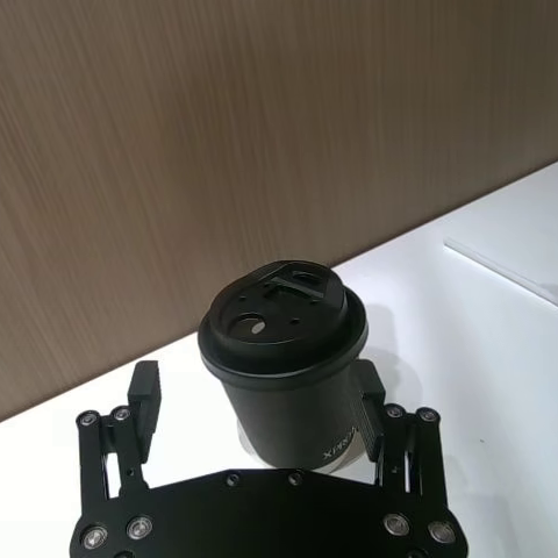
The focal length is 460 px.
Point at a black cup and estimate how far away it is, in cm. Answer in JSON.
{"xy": [283, 331], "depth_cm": 20.1}
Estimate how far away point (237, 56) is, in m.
0.343
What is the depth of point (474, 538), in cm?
20.8
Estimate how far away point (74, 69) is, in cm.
29.8
